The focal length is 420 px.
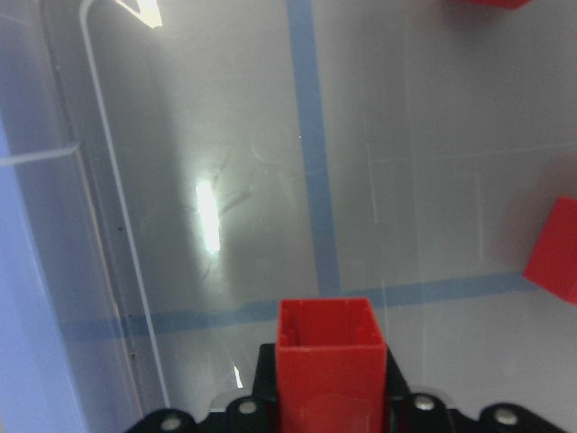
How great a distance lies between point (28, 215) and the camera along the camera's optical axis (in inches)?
5.86

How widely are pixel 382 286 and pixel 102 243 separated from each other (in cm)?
12.4

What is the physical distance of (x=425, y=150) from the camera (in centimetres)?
17.4

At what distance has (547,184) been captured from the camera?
0.18 meters

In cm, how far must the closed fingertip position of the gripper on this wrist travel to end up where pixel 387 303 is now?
4.6

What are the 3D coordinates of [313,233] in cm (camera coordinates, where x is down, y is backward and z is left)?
(0.6, -18.1, -1.0)

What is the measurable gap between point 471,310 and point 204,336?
122 mm

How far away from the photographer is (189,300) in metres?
0.19

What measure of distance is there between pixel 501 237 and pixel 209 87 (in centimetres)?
13.9

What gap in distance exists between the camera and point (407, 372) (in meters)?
0.20

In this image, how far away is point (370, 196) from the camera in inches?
7.00

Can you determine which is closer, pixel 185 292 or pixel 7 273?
pixel 7 273

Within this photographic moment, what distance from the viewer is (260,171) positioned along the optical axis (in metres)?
0.17

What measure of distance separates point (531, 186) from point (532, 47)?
5.6 cm

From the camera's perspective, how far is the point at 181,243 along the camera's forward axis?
0.18 m

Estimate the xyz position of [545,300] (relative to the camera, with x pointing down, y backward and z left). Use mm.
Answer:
(37, -189, -115)

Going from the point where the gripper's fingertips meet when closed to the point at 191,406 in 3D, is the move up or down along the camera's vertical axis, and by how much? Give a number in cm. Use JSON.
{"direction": "down", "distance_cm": 3.1}

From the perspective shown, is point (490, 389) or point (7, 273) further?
point (490, 389)

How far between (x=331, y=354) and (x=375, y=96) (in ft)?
0.35

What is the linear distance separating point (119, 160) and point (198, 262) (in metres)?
0.05

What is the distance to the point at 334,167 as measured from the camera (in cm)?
17.5

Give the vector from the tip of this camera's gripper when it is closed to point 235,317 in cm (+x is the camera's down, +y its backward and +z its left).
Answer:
(-1.3, -2.8, 3.7)

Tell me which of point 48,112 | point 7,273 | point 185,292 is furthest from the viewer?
point 185,292

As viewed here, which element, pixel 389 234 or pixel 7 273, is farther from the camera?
pixel 389 234

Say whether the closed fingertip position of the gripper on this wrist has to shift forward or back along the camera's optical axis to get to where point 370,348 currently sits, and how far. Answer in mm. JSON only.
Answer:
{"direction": "back", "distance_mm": 49}

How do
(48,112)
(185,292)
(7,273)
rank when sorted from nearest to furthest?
(7,273) < (48,112) < (185,292)

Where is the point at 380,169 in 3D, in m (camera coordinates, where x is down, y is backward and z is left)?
(-0.021, -0.175, -0.038)
